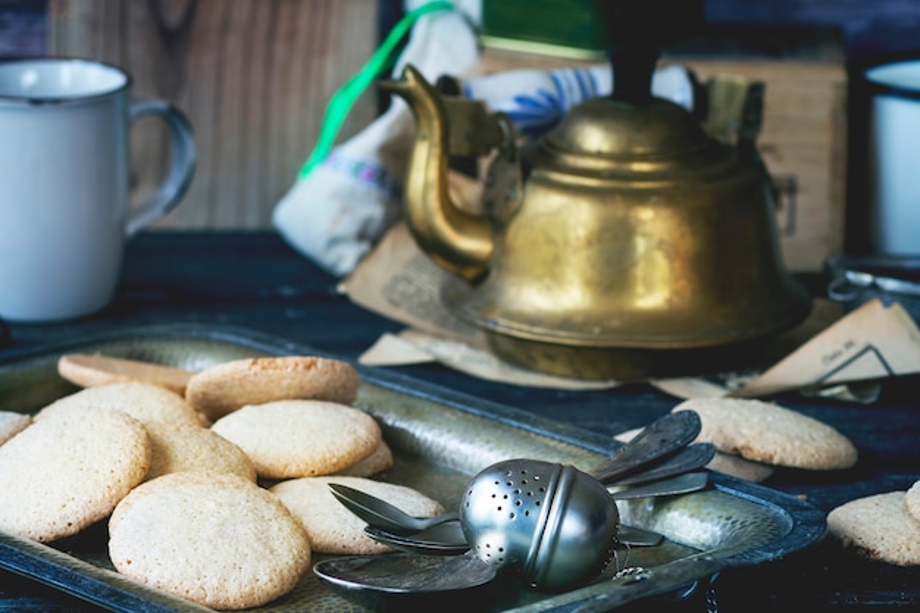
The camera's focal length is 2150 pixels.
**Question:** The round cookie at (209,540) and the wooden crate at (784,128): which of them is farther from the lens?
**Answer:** Farther: the wooden crate

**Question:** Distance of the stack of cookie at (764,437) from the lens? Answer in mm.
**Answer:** Looks like 899mm.

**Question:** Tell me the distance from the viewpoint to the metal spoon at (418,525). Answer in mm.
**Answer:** It's roughly 827mm from the lens.

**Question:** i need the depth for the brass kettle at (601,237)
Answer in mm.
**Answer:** Around 1005mm.

